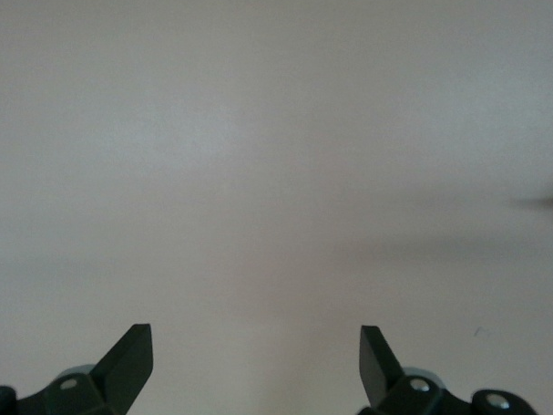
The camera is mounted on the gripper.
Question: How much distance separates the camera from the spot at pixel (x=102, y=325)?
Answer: ~25.1 inches.

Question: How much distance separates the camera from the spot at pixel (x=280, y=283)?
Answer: ~23.8 inches.

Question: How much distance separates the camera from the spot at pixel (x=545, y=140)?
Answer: ~21.4 inches.

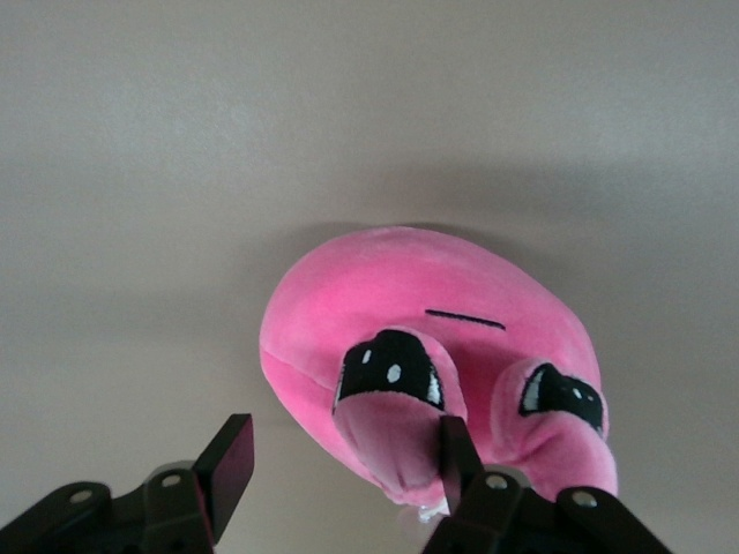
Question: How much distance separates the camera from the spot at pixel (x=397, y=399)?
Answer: ~6.1 inches.

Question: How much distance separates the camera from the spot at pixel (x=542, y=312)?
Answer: ~7.8 inches.

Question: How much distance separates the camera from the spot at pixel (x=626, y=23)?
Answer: ~10.5 inches.

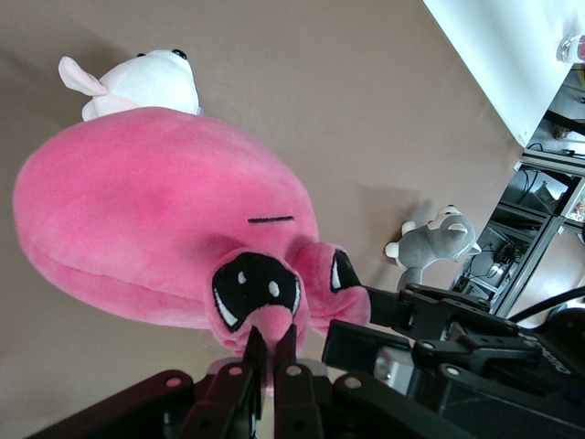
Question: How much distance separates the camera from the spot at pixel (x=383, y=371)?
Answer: ~6.8 inches.

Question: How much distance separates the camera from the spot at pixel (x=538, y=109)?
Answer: ~42.3 inches.

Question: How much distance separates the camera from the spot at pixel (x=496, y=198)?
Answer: ~44.4 inches.

